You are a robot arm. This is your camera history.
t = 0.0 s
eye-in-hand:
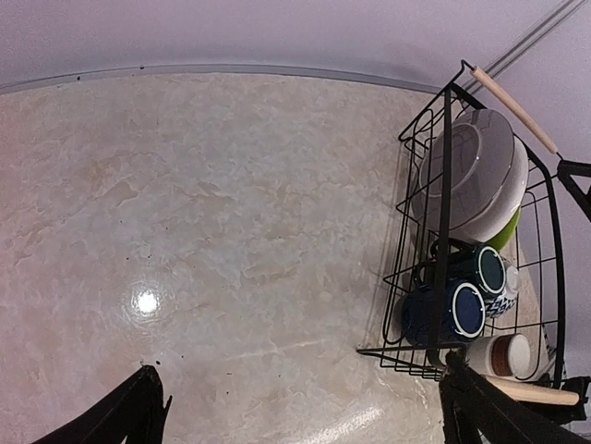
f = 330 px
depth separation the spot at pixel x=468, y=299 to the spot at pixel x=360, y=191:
13.1 centimetres
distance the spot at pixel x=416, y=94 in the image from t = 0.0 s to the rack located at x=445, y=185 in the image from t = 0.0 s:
39.8 centimetres
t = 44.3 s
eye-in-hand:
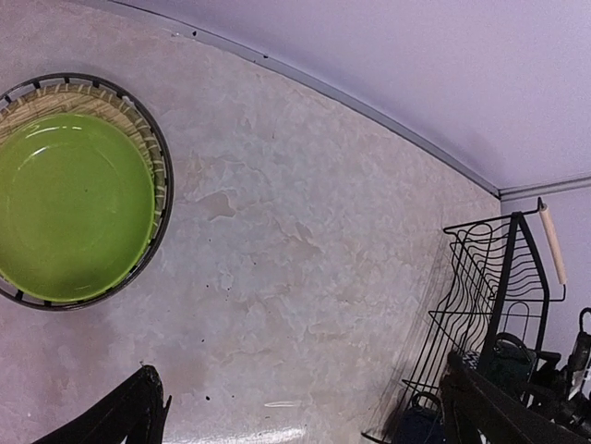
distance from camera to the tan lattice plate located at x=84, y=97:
22.7 centimetres
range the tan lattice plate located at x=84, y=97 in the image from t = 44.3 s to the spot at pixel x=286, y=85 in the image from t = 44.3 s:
25.5 centimetres
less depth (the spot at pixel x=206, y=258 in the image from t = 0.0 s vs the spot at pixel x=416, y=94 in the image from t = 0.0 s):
The spot at pixel x=206, y=258 in the image from t = 0.0 s
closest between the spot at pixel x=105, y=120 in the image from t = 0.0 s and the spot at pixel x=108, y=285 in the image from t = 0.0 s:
The spot at pixel x=108, y=285 in the image from t = 0.0 s
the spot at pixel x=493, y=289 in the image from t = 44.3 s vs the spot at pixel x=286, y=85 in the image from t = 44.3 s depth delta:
29.7 centimetres
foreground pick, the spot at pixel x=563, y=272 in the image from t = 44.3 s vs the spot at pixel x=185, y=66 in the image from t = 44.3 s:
The spot at pixel x=185, y=66 in the image from t = 44.3 s
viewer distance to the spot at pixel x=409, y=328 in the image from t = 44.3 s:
48.6 centimetres
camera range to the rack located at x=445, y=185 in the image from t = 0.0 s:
35.6 centimetres
